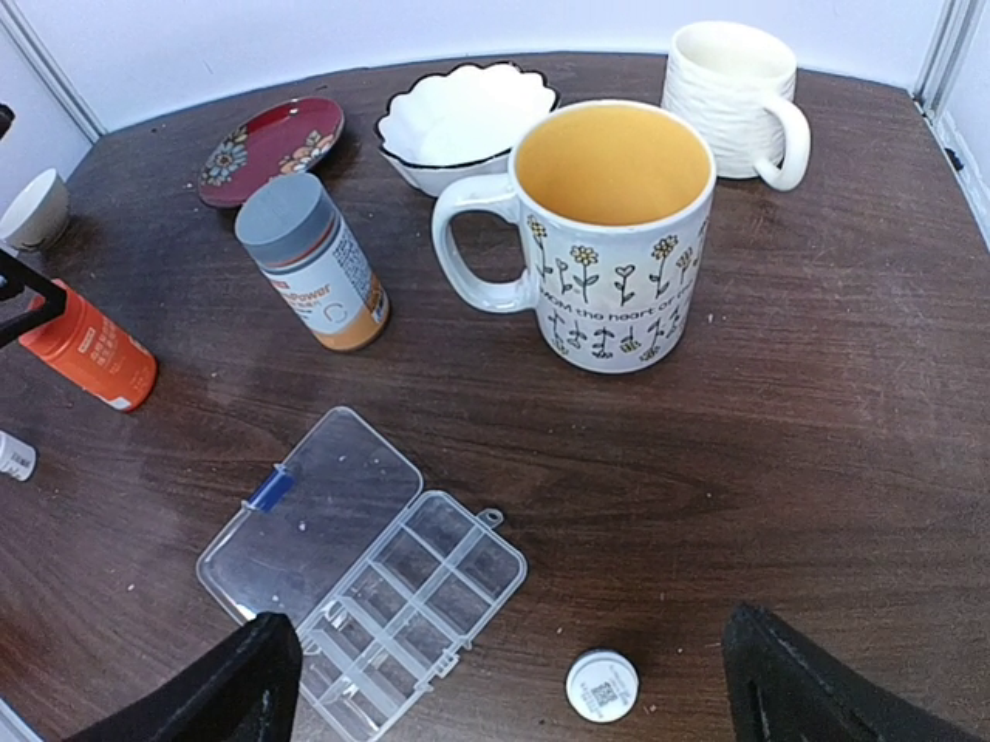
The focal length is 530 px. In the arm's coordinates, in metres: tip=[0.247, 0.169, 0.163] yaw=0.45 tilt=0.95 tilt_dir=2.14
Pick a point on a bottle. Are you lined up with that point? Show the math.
Bottle: at (290, 228)
Where the gripper would land if lowered vertically: (565, 643)
Offset right in the image: about -0.111 m
Offset up in the image: about 0.176 m
Image right, in the arm's axes = (cos(yaw), sin(yaw)) = (cos(0.45), sin(0.45)) = (0.900, 0.435)
Image up, in the arm's axes = (-sin(yaw), cos(yaw)) = (-0.435, 0.900)
Move = offset right * image right + offset up * image up = -0.111 * (0.900, 0.435) + 0.176 * (-0.435, 0.900) = (-0.176, 0.110) m
Target = tip + move = (0.247, 0.169) + (-0.176, 0.110) = (0.071, 0.279) m
Length of the move = sqrt((-0.176)^2 + 0.110^2) = 0.208 m
Lined up (within 0.02 m)? 0.208 >= 0.02, so no
